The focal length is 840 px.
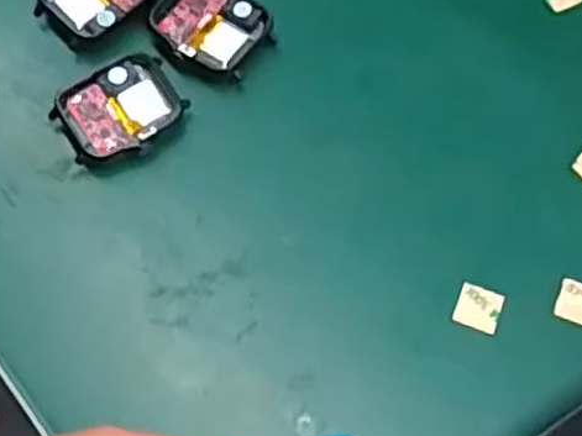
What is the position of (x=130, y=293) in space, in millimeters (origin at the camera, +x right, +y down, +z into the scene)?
(-60, 28, 303)

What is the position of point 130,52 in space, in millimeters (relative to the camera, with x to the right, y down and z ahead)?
(-65, -65, 334)

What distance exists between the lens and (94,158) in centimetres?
31.5

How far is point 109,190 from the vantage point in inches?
12.53

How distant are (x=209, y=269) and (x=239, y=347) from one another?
3.2cm

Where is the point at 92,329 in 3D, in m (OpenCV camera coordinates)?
(-0.073, 0.041, 0.295)

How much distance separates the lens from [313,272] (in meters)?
0.31

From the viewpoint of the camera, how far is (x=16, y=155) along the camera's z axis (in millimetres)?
318

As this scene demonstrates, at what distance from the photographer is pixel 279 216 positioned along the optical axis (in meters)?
0.32

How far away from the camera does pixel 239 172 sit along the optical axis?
1.059ft

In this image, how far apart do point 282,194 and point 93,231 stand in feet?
0.24

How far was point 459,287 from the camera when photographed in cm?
31.6

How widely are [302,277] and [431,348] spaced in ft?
0.17

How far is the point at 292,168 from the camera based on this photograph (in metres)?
0.33

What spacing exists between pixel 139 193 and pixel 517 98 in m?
0.15

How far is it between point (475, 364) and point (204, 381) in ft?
0.32

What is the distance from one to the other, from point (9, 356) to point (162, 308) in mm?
57

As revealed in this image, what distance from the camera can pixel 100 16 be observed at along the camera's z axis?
1.109ft
